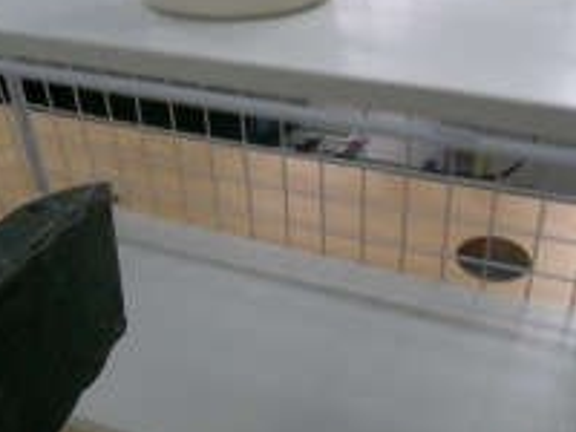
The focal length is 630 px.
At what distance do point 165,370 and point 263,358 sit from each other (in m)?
0.050

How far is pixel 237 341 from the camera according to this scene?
1.142 ft

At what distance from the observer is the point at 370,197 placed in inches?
18.53

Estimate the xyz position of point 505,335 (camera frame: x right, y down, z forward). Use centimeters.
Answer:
(11.7, 6.4, 33.1)

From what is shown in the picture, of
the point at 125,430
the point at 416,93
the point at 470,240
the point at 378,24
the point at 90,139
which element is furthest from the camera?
the point at 90,139

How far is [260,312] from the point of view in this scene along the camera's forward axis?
36.4 centimetres

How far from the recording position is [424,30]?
0.191 metres

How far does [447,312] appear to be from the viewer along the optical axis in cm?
35.0

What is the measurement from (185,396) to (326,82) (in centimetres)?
20.8

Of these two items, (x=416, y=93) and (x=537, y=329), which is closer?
(x=416, y=93)

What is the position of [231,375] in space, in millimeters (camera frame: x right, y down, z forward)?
(-27, 80, 329)

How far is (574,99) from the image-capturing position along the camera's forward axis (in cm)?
14.0

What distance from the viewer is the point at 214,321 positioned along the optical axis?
362 millimetres

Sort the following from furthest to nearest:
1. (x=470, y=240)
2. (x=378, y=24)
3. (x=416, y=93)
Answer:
(x=470, y=240), (x=378, y=24), (x=416, y=93)

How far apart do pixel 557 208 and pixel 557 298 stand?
98 millimetres

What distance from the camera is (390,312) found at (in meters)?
0.354

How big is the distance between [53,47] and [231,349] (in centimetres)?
19.4

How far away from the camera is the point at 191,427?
0.305 metres

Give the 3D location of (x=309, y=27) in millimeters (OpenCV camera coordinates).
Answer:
(7, -61, 197)

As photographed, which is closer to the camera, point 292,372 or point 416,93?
point 416,93

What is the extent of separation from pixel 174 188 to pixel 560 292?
0.298 meters

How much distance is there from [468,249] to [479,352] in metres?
0.101

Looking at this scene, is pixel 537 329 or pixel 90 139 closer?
pixel 537 329
